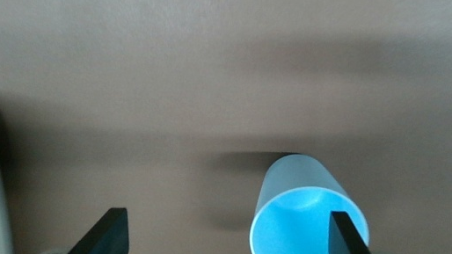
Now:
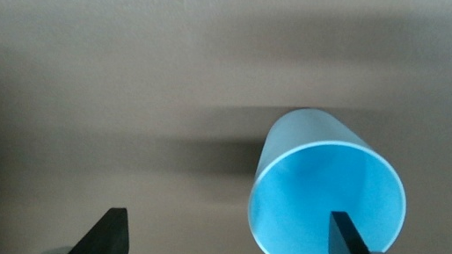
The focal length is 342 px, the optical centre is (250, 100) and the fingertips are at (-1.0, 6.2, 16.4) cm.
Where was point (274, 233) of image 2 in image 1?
out of view
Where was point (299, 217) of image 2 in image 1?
[293, 243]
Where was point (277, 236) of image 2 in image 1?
out of view
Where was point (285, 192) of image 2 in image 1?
[281, 222]
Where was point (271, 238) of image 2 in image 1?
out of view
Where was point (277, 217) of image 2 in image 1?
[274, 242]
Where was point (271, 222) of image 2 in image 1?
[269, 246]
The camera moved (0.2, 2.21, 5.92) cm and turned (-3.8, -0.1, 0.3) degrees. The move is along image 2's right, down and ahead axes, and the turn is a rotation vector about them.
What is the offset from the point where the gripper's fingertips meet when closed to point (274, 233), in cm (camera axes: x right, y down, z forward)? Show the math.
Same point in image 1: out of view, so can't triangulate
Depth by eye ~ 19.0 cm
Right of the camera = (x - centre x) * depth / focal length = (274 - 250) * 19.0 / 342 = 1.3 cm
Down from the camera = (y - centre y) * depth / focal length = (233 - 100) * 19.0 / 342 = 7.4 cm
Offset = (right, down, depth) - fingertips = (1.3, 7.4, 19.0) - (-1.0, 6.2, 16.4) = (2.3, 1.2, 2.6) cm
Between the fingers? no
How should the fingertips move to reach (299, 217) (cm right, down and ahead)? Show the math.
Same point in image 1: (293, 243)
Lens distortion: small
Corrected for the turn = (293, 243) rotated by (3.8, 0.1, -0.3) degrees = (293, 217)
Disparity in x = 293 - 299 = -6 px, too small to triangulate
Depth by eye ~ 21.3 cm
Right of the camera = (x - centre x) * depth / focal length = (299 - 250) * 21.3 / 342 = 3.1 cm
Down from the camera = (y - centre y) * depth / focal length = (217 - 100) * 21.3 / 342 = 7.3 cm
Offset = (right, down, depth) - fingertips = (3.1, 7.3, 21.3) - (-1.0, 6.2, 16.4) = (4.1, 1.1, 4.9) cm
Between the fingers? no
